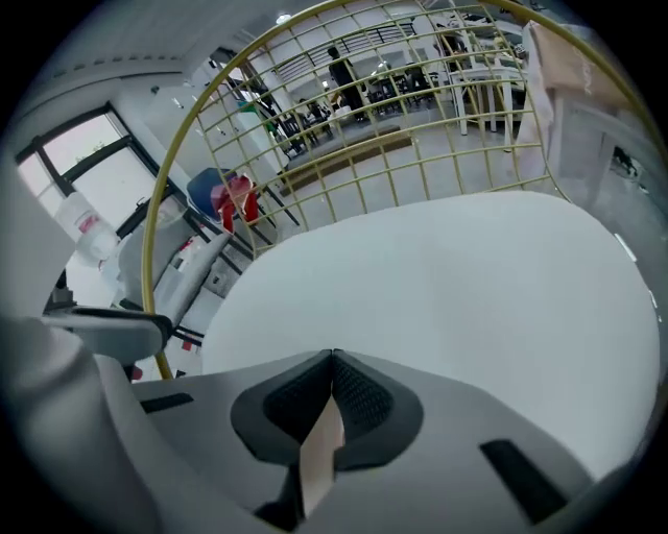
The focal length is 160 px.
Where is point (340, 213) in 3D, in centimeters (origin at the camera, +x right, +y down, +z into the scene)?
(6.2, -42.8, 110.3)

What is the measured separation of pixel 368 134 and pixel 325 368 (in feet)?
8.259

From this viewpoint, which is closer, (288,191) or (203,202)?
(203,202)

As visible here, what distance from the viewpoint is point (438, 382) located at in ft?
0.208

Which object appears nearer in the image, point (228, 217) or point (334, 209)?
point (228, 217)

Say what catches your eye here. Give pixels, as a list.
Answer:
- cushion [449, 304]

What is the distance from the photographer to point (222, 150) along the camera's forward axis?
112.0cm

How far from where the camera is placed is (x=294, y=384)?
67 mm

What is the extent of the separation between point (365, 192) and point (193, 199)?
1299 mm

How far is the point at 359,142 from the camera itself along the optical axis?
1671 mm

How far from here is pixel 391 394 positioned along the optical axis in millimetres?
61

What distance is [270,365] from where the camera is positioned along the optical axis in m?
0.079

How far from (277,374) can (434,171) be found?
1.454 metres

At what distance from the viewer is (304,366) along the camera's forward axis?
0.083 metres

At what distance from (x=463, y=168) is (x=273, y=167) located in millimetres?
2160

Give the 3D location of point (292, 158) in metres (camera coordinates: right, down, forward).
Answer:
(-0.685, -1.978, 2.332)

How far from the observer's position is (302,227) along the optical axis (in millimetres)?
1220

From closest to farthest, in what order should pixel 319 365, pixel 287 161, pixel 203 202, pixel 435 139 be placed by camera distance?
pixel 319 365 < pixel 203 202 < pixel 435 139 < pixel 287 161
